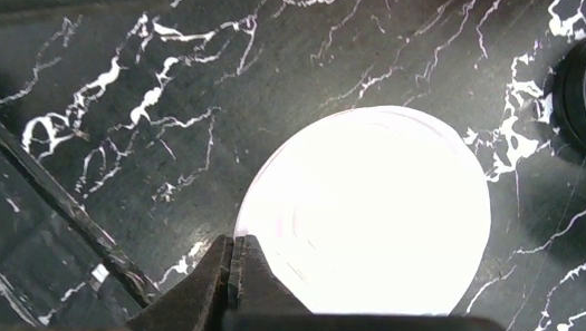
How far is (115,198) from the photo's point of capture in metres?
0.326

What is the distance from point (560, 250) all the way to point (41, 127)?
361 mm

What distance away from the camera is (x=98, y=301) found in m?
0.325

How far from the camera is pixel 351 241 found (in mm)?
163

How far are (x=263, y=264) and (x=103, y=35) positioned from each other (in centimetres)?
27.5

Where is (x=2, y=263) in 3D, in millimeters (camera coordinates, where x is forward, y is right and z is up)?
(325, -206, -70)

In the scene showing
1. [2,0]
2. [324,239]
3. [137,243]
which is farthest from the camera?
[137,243]

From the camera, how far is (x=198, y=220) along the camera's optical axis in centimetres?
32.6

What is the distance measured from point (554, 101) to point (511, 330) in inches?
6.01

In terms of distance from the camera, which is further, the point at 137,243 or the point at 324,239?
the point at 137,243

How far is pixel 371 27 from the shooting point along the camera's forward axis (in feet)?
1.090

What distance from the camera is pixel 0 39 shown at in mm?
331

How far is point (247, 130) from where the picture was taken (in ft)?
1.078

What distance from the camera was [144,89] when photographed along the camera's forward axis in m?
0.330

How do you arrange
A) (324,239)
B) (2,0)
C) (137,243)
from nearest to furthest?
(2,0)
(324,239)
(137,243)

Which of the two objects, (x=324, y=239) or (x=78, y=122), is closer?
(x=324, y=239)

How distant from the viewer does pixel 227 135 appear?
32.9 cm

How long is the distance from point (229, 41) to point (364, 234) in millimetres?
210

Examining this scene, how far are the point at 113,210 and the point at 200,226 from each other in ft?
0.203

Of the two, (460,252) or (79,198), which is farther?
(79,198)

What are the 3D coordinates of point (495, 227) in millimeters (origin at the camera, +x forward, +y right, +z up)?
(327, 133, -42)

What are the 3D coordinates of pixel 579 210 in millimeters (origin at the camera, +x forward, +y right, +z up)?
(328, 187, -30)

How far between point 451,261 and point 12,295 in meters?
0.298
